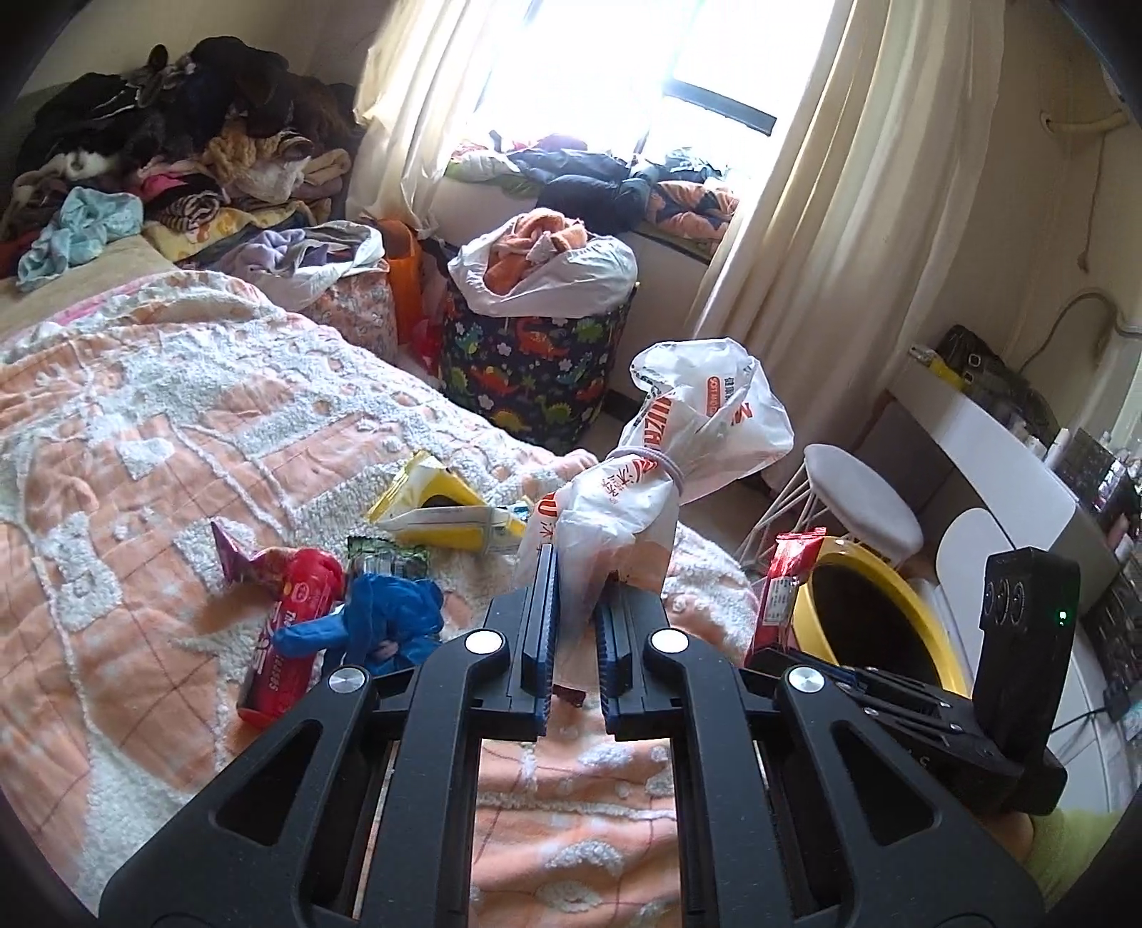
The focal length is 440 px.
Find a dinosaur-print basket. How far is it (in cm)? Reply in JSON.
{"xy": [533, 375], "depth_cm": 115.5}
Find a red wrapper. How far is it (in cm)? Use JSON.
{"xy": [794, 555], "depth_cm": 20.7}
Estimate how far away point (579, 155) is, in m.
1.322
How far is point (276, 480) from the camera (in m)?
0.244
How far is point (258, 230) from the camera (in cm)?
104.4
